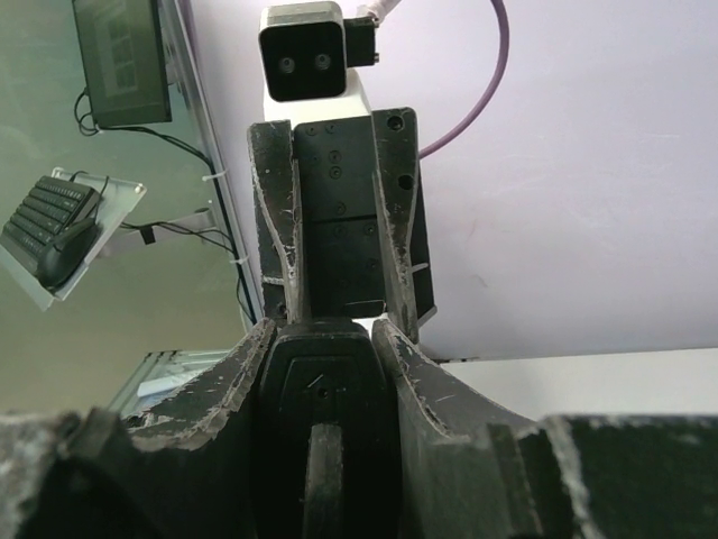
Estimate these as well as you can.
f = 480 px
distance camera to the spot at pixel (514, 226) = 32.3 inches
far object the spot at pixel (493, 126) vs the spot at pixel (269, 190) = The spot at pixel (493, 126)
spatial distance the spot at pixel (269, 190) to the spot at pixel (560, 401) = 26.0 inches
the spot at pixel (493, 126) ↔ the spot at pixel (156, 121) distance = 19.3 inches
